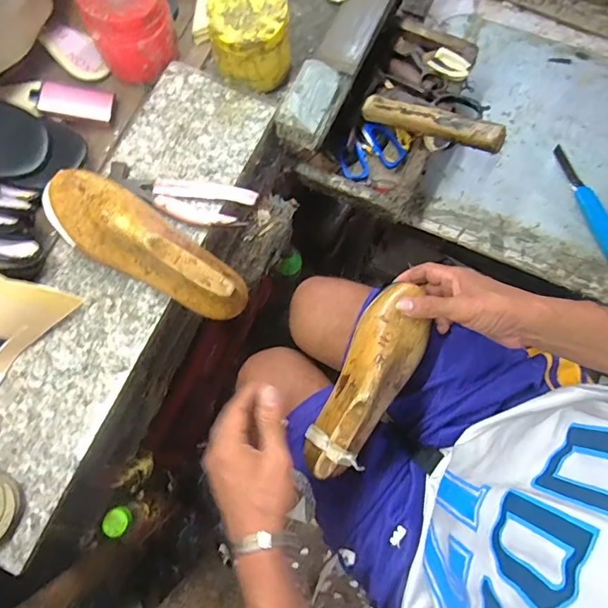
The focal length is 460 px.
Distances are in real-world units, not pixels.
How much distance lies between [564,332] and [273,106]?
0.41 meters

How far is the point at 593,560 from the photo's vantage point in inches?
11.00

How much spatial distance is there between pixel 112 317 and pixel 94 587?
0.77m

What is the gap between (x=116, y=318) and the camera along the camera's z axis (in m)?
0.50

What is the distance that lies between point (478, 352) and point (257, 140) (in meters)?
0.37

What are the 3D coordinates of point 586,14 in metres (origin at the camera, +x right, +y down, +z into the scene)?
(0.472, -0.485, 0.784)

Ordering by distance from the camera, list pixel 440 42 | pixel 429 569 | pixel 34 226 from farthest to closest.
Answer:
pixel 440 42 > pixel 34 226 > pixel 429 569

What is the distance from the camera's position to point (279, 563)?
40.2 centimetres

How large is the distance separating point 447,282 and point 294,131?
0.850ft

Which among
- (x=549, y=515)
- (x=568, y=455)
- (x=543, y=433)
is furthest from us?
(x=543, y=433)

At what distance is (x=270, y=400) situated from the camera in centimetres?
44.7

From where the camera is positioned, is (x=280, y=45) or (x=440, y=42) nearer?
(x=280, y=45)

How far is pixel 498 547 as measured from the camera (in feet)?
1.23

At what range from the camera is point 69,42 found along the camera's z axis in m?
0.61

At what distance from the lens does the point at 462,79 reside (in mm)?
679

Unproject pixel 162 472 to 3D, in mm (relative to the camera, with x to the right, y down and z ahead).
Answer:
(-320, 376, 1035)

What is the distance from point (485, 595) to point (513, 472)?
0.10 meters

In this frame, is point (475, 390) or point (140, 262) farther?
point (475, 390)

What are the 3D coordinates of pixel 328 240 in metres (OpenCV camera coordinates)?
(0.052, -0.139, 1.009)

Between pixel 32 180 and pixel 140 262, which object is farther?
pixel 32 180

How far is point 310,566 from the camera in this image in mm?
1029

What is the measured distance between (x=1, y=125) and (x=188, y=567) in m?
0.91

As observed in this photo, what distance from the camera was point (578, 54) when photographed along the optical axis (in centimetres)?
78.2
